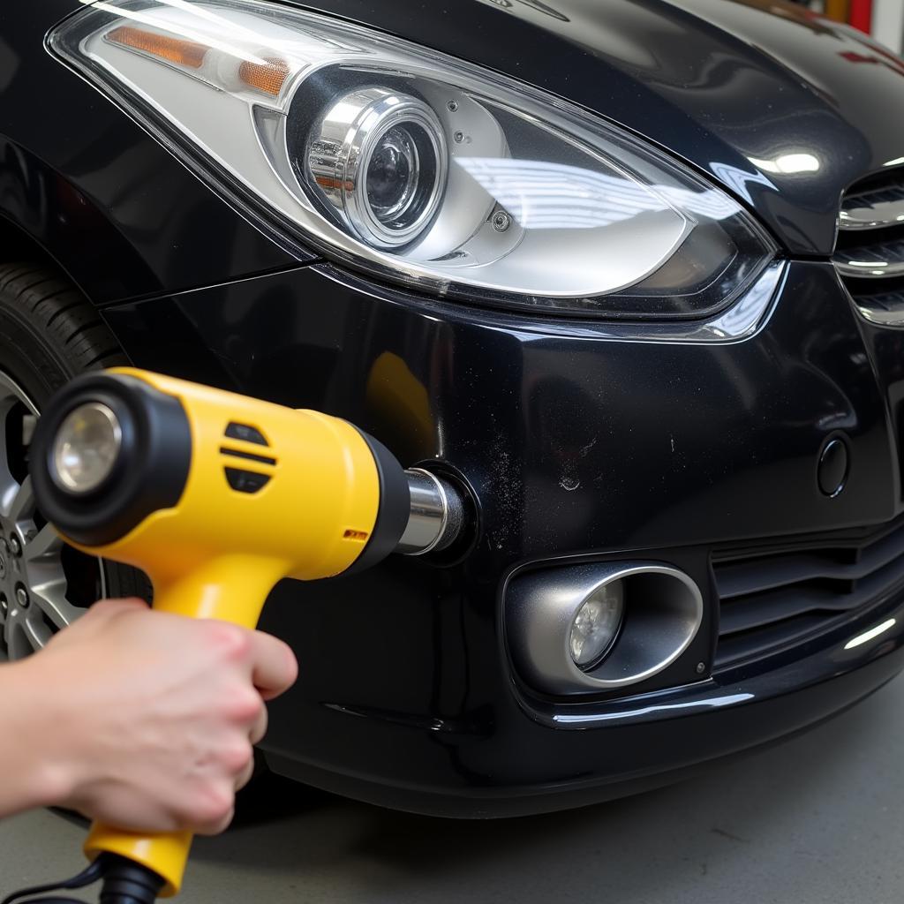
Between the fog light housing located at <599, 623> and the yellow heat gun body, the greater distance from the camera belongs to the fog light housing.
Between the amber turn signal lens located at <160, 45> and the heat gun handle, the one that lies farther from the camera is the amber turn signal lens.
The camera is separated from the headlight reflector located at <380, 163> by 1.141 m.
